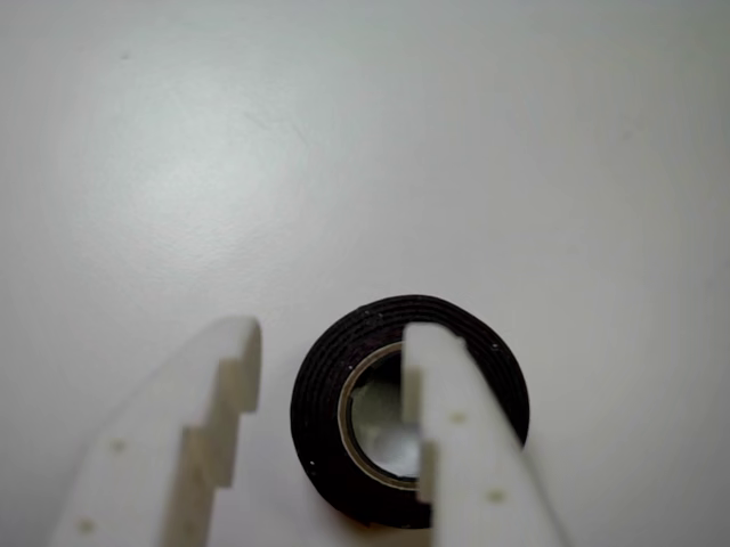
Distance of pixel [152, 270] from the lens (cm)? Around 17.3 cm.
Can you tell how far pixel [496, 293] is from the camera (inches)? About 6.9 in from the camera.
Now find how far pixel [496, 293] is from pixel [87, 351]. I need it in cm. approx 24.7 cm
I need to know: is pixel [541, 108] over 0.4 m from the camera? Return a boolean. False
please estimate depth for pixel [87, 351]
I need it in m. Pixel [87, 351] sits about 0.163 m away.
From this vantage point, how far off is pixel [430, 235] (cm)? Roughly 18.0 cm from the viewpoint.
